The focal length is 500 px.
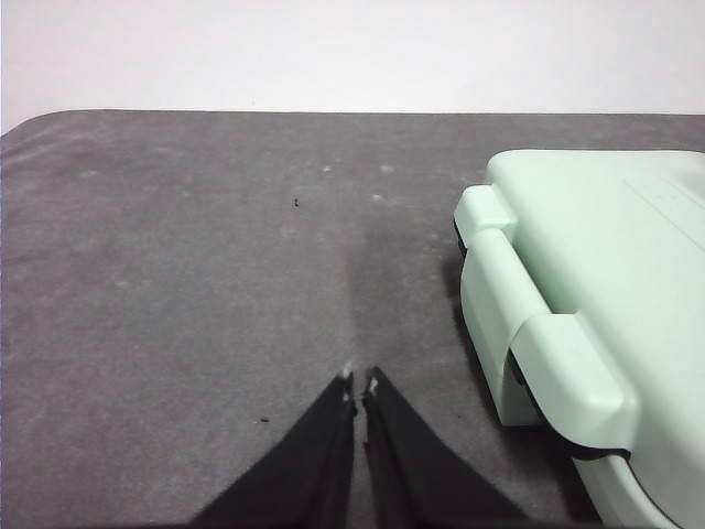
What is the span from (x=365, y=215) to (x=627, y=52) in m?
0.48

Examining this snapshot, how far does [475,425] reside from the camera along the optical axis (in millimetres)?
253

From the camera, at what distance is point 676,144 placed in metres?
0.61

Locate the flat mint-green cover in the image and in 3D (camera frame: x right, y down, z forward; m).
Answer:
(595,274), at (0.100, 0.004, 0.214)

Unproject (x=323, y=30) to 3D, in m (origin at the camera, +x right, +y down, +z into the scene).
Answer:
(-0.046, -0.290, 0.620)

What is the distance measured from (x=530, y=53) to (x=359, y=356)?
53.8cm

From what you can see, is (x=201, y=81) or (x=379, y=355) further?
(x=201, y=81)

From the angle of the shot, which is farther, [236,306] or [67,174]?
[67,174]

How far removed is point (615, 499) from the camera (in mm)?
175

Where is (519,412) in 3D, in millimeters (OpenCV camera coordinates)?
(76, 71, 242)

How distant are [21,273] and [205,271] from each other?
12.5 cm

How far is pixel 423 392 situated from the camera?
0.889 ft

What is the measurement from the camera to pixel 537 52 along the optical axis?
655mm

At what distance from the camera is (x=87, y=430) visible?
0.24 m

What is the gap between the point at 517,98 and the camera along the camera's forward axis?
0.69m

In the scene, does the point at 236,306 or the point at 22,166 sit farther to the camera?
the point at 22,166

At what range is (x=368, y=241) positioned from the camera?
402mm

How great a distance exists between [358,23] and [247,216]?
1.093 feet
